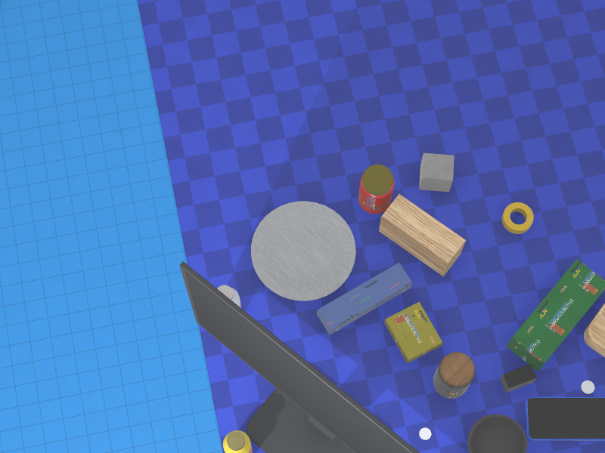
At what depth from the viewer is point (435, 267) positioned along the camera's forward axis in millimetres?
2357

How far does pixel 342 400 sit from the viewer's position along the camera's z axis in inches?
72.61

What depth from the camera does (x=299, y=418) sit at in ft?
7.460

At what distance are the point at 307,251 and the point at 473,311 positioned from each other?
323 mm

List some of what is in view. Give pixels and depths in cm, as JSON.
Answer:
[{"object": "block", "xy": [518, 377], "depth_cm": 226.9}, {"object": "box", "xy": [413, 332], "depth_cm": 230.8}]

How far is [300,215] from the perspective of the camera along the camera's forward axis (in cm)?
239.8

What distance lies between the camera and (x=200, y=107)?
248.0 cm

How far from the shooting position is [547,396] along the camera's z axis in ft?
7.539

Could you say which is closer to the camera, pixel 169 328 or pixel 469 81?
pixel 469 81

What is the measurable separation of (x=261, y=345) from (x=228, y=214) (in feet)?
1.680

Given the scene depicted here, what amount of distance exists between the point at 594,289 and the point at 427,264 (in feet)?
0.993

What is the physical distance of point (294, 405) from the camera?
2282mm

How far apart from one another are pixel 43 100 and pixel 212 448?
1051 mm

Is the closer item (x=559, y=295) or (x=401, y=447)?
(x=401, y=447)

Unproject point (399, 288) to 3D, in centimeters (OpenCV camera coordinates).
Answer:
(17.6, 11.3, 232.5)

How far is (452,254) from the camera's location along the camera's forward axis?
90.34 inches

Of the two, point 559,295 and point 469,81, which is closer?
point 559,295

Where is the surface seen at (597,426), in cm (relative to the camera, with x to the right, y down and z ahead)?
(52.2, 35.4, 227.3)
